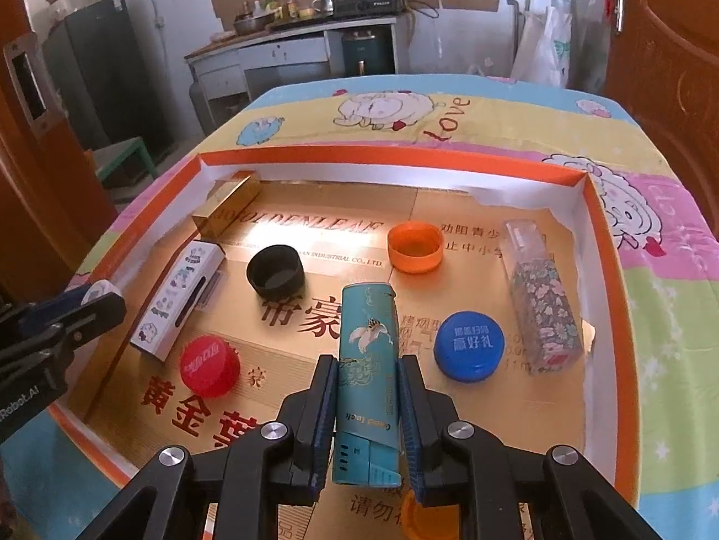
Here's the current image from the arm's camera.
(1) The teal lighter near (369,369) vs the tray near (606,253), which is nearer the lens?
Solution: teal lighter
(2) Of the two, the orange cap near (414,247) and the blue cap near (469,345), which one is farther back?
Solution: orange cap
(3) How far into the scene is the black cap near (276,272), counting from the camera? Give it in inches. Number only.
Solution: 7.2
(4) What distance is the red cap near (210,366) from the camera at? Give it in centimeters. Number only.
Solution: 14.1
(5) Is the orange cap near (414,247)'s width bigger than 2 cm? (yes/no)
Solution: yes
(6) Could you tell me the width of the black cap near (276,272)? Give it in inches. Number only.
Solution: 1.2
